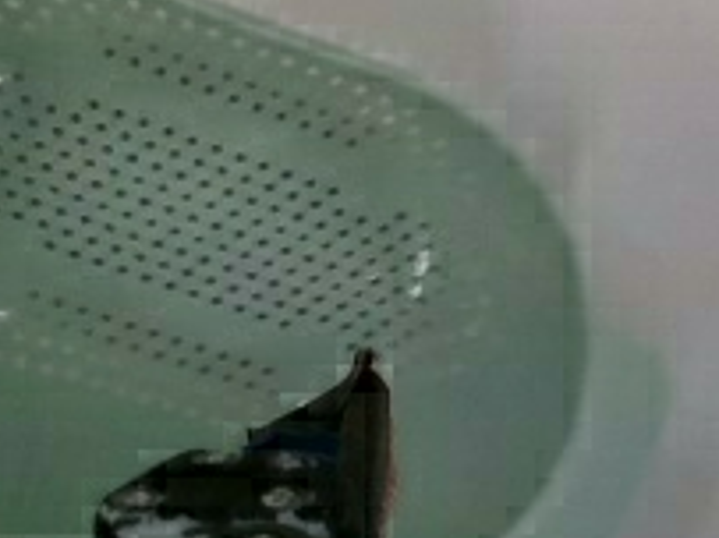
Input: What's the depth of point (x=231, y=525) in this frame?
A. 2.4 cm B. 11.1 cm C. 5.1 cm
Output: B.
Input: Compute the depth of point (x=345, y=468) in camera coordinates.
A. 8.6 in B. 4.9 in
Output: B.
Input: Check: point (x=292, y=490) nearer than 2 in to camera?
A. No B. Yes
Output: A.
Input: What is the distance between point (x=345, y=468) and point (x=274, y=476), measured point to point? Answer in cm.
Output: 0.8 cm
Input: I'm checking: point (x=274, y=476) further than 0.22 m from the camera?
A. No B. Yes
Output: A.
